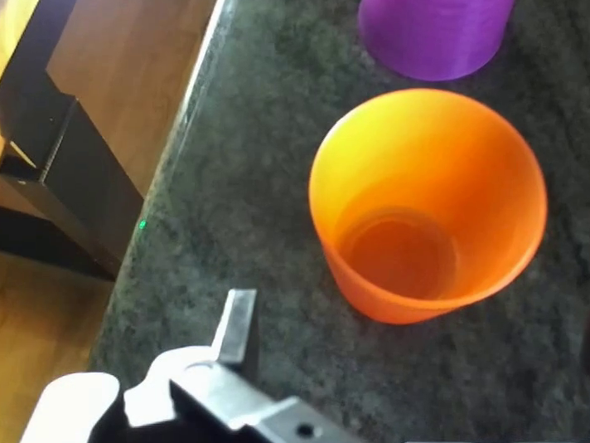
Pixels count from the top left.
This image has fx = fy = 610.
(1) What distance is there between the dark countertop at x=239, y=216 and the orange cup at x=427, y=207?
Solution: I get 8.7 cm.
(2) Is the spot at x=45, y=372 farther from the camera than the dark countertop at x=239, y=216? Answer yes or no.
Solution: Yes
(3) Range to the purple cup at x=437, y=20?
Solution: Approximately 27.6 cm.
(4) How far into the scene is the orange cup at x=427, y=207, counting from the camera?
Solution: I'd say 27.4 cm.
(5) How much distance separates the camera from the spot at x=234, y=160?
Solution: Around 29.8 cm.
